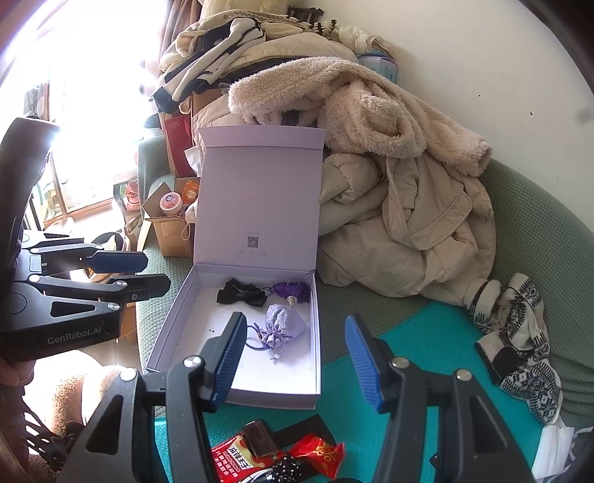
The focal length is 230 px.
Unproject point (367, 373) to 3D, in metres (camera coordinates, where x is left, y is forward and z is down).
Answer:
(-0.029, 0.078, 0.046)

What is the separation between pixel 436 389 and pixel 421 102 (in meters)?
0.633

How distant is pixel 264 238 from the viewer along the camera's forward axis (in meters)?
0.397

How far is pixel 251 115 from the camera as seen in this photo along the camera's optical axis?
39.9 centimetres

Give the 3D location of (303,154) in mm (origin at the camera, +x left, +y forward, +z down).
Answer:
(-16, 391, -189)

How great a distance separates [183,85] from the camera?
1.491 ft

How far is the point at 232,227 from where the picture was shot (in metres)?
0.395

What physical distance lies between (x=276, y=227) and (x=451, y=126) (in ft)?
1.662

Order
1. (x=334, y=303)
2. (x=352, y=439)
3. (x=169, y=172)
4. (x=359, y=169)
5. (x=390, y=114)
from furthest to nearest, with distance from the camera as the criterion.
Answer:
1. (x=169, y=172)
2. (x=334, y=303)
3. (x=359, y=169)
4. (x=390, y=114)
5. (x=352, y=439)

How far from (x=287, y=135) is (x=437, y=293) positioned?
17.24 inches

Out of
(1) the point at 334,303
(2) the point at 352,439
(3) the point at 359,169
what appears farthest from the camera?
(1) the point at 334,303

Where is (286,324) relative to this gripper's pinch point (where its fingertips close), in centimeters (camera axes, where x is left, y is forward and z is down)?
(1.3, 20.5, 6.6)

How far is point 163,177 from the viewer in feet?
2.961

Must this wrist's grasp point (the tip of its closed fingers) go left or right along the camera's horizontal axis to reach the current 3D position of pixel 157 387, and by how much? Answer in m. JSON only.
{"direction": "left", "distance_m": 0.051}

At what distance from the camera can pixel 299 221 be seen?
1.303ft

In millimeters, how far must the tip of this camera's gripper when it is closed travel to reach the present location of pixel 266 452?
179

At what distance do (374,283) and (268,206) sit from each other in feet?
0.838

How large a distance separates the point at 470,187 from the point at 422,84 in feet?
1.581

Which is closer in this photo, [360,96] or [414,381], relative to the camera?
[414,381]

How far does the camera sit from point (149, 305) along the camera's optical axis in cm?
37.6

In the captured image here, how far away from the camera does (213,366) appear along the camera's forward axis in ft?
0.246

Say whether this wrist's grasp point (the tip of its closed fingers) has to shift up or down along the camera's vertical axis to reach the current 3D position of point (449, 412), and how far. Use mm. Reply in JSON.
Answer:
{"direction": "down", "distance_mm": 19}

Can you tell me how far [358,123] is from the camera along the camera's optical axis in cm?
33.5

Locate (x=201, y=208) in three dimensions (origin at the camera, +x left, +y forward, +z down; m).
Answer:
(0.172, 0.391, -0.090)

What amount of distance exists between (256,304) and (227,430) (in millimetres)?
220

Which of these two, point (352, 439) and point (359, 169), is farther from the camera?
point (359, 169)

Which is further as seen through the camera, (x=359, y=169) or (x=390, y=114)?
(x=359, y=169)
